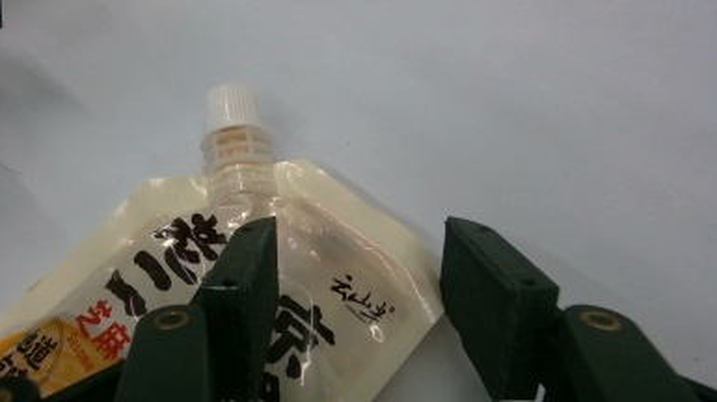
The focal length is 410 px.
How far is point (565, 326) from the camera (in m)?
0.063
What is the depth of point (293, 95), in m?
0.147
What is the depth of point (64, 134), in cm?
15.2
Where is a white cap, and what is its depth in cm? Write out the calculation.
Position in the image: (233, 112)
Opposite edges: (207, 109), (255, 104)
Apparent size = √((255 − 207)² + (109 − 104)²) = 48 px
Physical size ≈ 1.5 cm
Distance from the camera = focal length × physical size / apparent size = 410 × 1.5 / 48 = 12.8 cm
